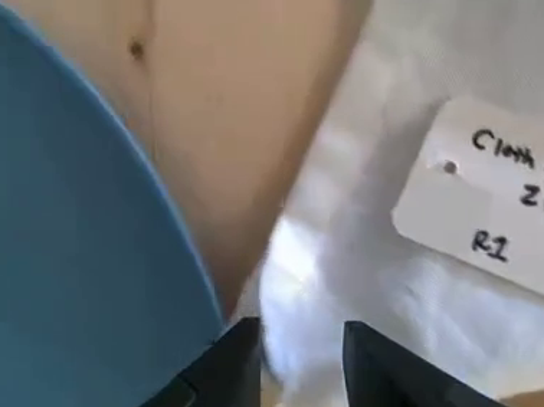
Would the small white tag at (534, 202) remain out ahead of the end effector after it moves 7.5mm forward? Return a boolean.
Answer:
true
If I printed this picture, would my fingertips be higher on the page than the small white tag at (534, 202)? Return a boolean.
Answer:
False.
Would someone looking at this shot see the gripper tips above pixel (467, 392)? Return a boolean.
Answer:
True.
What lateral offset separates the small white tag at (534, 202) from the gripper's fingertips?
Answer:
It comes to 0.057m right.
